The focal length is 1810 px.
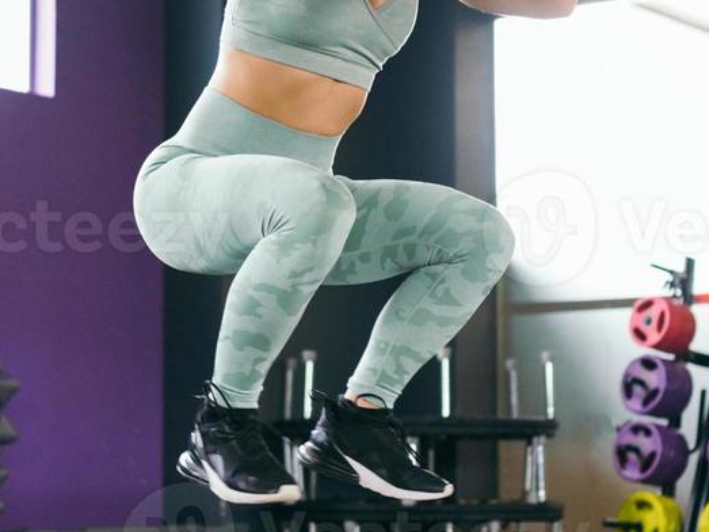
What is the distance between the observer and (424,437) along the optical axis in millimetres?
5565

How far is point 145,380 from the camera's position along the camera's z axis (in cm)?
633

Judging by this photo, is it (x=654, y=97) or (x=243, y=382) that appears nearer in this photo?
(x=243, y=382)

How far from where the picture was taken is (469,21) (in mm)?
7297

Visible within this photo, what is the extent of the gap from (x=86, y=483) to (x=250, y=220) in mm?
4061

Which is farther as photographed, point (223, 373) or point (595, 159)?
point (595, 159)

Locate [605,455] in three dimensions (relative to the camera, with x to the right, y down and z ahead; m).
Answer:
(0.95, 0.72, 6.92)

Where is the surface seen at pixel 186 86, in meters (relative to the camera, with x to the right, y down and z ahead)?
(-0.59, -0.63, 6.38)

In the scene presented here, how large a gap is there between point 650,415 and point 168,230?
4.42 m

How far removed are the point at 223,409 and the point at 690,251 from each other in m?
4.81

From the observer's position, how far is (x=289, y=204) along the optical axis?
211cm

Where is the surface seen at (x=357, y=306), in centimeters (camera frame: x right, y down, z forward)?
(1, 15, 677)

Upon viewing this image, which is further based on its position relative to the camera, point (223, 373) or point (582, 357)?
point (582, 357)

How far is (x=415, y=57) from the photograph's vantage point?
715 centimetres

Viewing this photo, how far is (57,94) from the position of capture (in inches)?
239

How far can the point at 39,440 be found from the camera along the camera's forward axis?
19.4 ft

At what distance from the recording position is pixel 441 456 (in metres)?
6.06

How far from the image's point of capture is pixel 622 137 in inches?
276

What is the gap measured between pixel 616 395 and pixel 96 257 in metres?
2.07

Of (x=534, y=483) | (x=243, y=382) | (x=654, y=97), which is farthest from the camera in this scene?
(x=654, y=97)

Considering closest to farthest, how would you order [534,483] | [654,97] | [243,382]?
[243,382], [534,483], [654,97]

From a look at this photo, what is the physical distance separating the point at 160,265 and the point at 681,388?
186cm

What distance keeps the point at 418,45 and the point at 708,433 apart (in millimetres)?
1959
